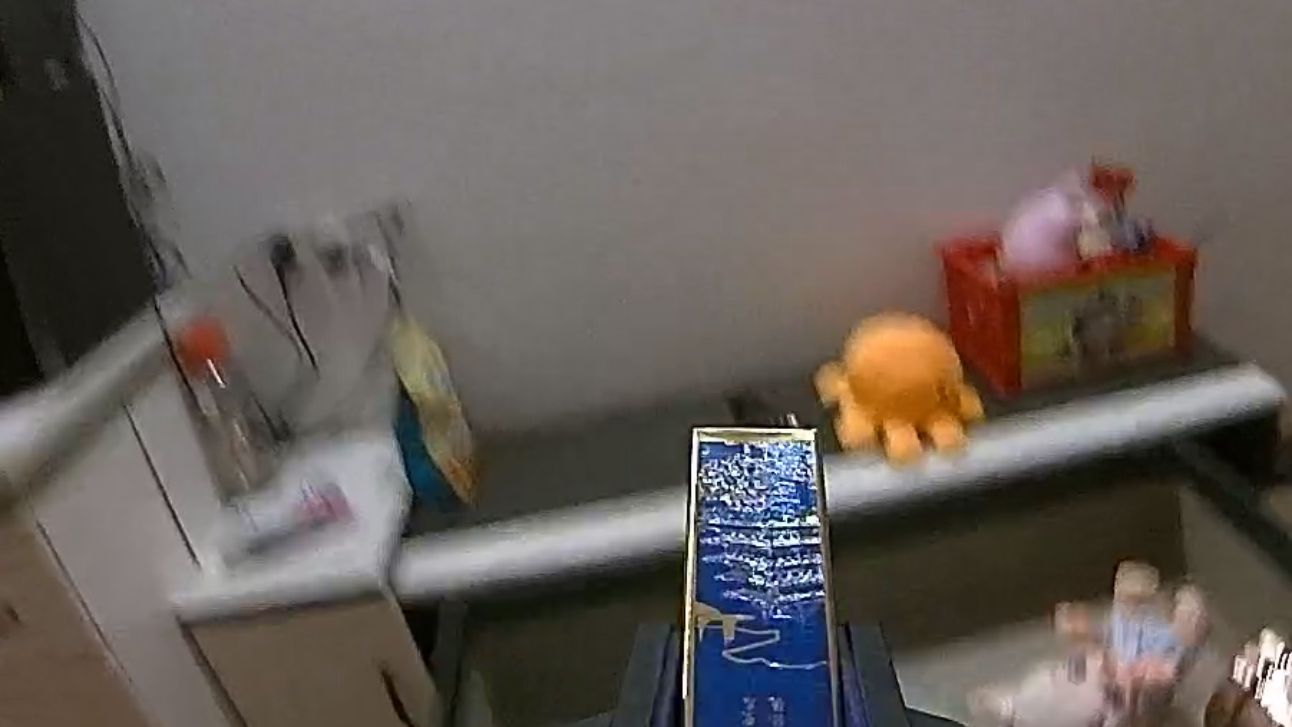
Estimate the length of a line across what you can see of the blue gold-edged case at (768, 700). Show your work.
Real size ≈ 1.8 cm
Edges: (684, 703), (836, 698)
Apparent size = √((836 - 684)² + (703 - 698)²) = 152 px
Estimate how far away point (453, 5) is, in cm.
102.3
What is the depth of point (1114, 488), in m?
0.312
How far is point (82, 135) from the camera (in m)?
0.866
